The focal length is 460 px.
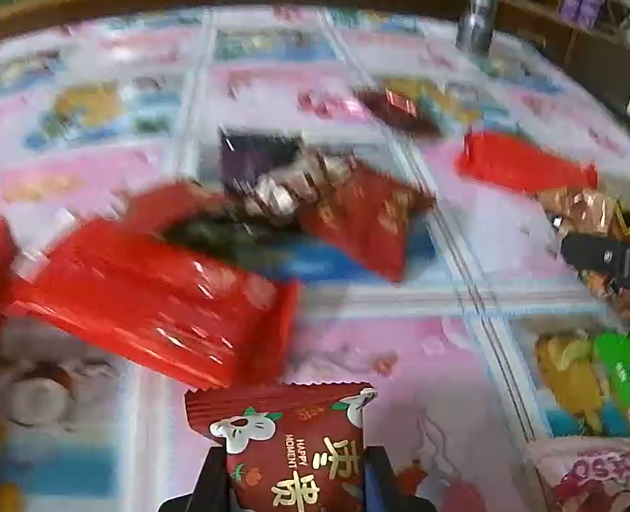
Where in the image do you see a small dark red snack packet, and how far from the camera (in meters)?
(291, 509), 0.094 meters

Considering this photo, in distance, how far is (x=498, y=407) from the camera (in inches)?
6.54

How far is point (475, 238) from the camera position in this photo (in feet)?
0.799

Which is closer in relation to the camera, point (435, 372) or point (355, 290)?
point (435, 372)

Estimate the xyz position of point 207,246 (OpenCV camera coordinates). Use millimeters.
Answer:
(-52, -5, 219)

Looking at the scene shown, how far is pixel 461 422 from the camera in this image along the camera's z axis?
0.525 feet

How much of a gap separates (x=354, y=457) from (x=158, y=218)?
0.125 metres

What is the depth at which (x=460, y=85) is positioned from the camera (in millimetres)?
426

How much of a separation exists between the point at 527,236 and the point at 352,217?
11.5 cm

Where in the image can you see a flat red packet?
(154, 307)

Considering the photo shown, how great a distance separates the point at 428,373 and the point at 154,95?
309mm

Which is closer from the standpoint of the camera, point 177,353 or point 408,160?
point 177,353

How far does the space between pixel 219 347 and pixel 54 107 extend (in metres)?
0.315

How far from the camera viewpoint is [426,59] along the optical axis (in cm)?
47.5

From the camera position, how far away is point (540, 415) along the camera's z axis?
16.5 cm

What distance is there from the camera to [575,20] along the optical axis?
4.000ft

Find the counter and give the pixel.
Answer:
[393, 329]

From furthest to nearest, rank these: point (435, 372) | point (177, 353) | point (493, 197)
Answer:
1. point (493, 197)
2. point (435, 372)
3. point (177, 353)

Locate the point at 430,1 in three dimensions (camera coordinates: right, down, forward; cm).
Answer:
(35.2, -79.6, 123.4)

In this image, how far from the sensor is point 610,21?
4.080ft
